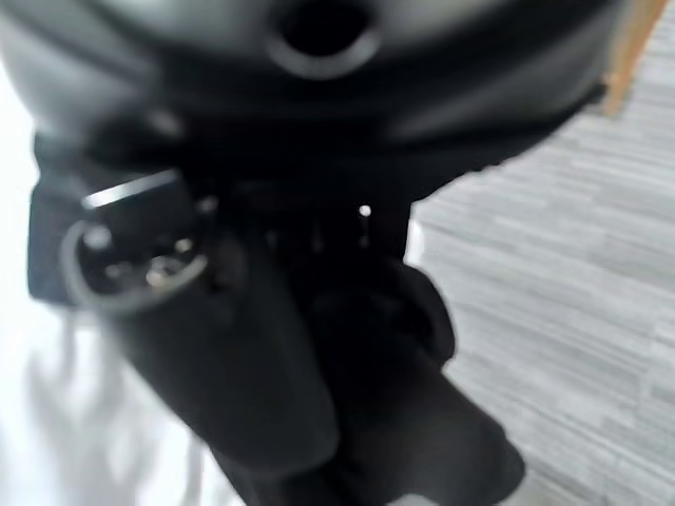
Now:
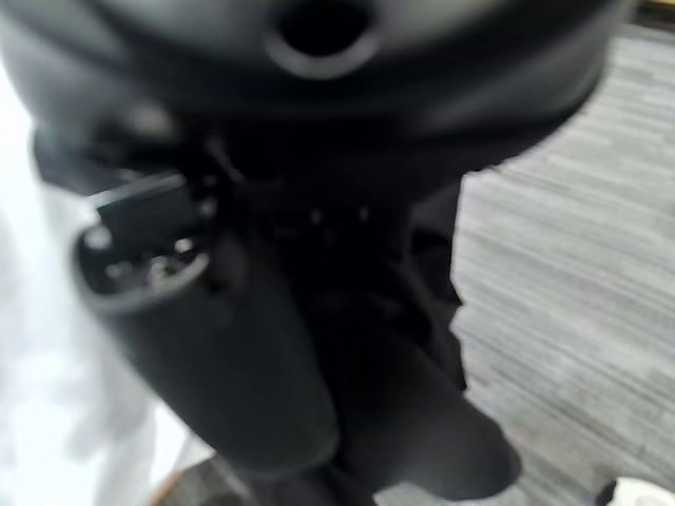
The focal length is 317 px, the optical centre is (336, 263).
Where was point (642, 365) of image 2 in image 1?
[595, 414]
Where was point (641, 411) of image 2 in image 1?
[599, 460]
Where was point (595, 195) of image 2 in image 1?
[538, 252]
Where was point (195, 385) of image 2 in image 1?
on the gripper
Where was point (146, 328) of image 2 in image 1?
on the gripper
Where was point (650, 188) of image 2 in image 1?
[585, 244]
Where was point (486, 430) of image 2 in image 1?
on the gripper
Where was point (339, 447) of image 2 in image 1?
on the gripper
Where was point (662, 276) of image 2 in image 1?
[604, 327]
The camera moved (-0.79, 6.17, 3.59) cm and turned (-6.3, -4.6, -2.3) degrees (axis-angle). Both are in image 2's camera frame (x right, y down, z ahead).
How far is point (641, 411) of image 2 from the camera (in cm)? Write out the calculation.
Same point in image 1: (599, 460)
Lens distortion: small
Corrected for the turn = (599, 460) rotated by (6.3, 4.6, 2.3) degrees = (618, 437)
Parallax in y = 437 - 411 = 26 px
Pixels from centre = 437 - 263 = 174 px
Depth = (focal length * move down - pixels from centre * move ahead) / parallax = (317 * 6.17 - 174 * 3.59) / 26 = (1955.89 - 624.66) / 26 = 1331.23 / 26 = 51.2 cm
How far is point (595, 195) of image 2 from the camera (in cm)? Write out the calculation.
Same point in image 1: (538, 252)
Lens distortion: small
Corrected for the turn = (538, 252) rotated by (6.3, 4.6, 2.3) degrees = (579, 224)
Parallax in y = 224 - 195 = 29 px
Pixels from centre = 224 - 263 = -39 px
Depth = (focal length * move down - pixels from centre * move ahead) / parallax = (317 * 6.17 - (-39) * 3.59) / 29 = (1955.89 - (-140.01)) / 29 = 2095.9 / 29 = 72.3 cm
